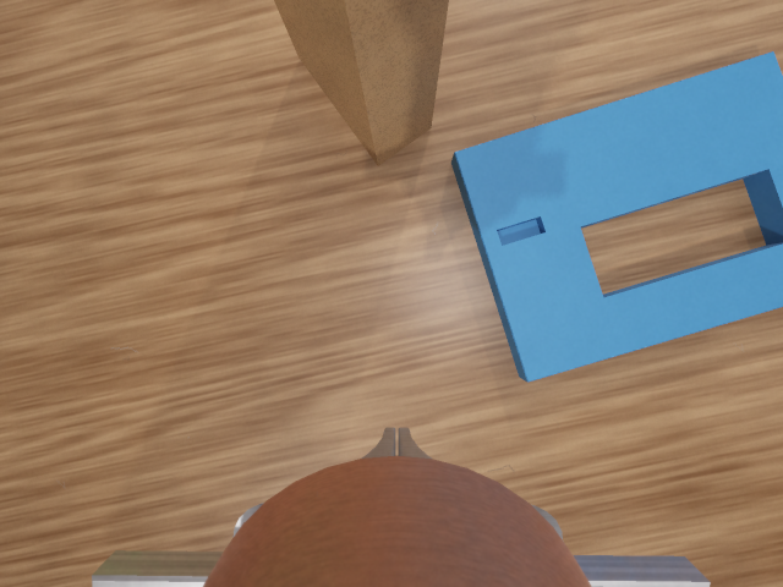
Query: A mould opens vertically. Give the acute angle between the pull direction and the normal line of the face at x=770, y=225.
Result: 90°
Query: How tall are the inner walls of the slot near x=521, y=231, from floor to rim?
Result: 0.007 m
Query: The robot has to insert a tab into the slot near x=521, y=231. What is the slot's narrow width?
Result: 0.008 m
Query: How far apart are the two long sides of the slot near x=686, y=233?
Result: 0.037 m
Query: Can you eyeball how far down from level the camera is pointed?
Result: 87°
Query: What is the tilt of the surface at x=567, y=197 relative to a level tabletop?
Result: 0°
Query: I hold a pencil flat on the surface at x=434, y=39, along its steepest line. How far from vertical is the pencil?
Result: 0°
